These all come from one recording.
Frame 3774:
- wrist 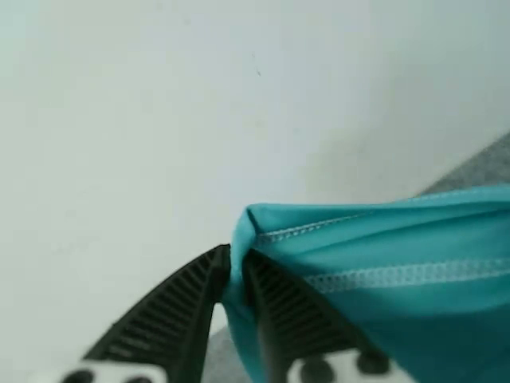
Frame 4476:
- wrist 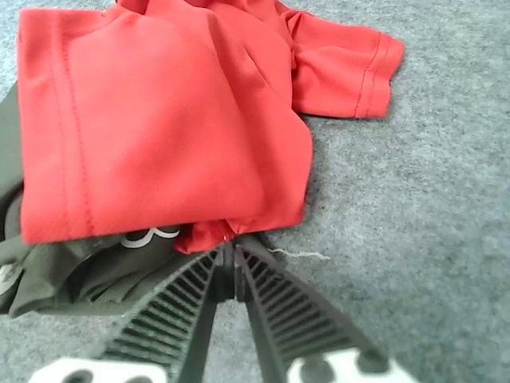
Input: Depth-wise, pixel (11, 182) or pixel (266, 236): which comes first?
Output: pixel (11, 182)
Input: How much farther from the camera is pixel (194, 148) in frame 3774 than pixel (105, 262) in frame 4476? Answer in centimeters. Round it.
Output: 12 centimetres
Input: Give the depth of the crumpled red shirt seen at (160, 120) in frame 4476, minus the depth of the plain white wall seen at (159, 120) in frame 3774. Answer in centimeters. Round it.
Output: -14 centimetres
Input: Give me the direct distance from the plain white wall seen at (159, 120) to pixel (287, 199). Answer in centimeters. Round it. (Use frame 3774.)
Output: roughly 12 centimetres
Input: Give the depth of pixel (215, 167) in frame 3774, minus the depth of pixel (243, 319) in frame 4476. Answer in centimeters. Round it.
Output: 11 centimetres
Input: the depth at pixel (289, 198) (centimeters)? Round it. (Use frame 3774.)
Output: roughly 31 centimetres
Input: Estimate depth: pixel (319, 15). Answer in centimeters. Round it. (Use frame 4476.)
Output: roughly 28 centimetres
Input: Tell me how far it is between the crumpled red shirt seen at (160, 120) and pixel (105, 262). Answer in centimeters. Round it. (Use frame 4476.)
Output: roughly 8 centimetres
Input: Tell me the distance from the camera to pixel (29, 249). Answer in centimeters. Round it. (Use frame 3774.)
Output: roughly 30 centimetres
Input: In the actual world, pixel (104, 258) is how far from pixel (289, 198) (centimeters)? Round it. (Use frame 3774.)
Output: roughly 17 centimetres
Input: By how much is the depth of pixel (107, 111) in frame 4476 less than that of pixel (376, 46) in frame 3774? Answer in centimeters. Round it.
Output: 15 centimetres
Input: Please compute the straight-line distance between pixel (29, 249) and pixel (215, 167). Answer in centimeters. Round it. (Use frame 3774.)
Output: roughly 17 centimetres
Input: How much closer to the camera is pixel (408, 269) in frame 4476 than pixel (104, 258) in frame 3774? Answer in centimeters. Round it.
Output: 13 centimetres
